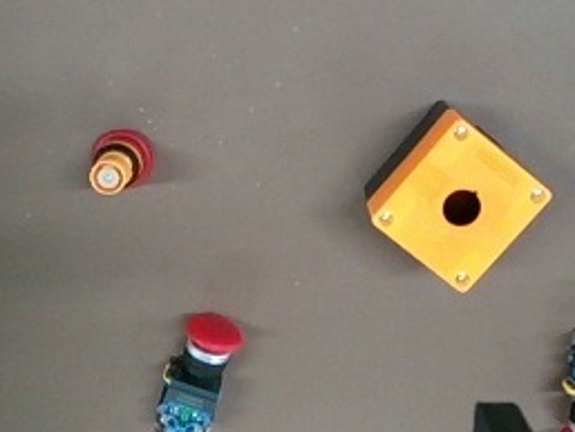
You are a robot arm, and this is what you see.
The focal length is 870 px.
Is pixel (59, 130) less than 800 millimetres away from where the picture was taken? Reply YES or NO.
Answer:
YES
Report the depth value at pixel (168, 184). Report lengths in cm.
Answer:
About 54.8 centimetres.
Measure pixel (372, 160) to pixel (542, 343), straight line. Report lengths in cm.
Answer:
17.0 centimetres or so.
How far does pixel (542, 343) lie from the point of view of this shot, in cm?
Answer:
It's about 58.2 centimetres away.
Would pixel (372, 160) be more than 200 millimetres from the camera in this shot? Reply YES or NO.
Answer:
YES
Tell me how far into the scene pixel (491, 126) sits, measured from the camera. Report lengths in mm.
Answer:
Estimated at 536 millimetres.
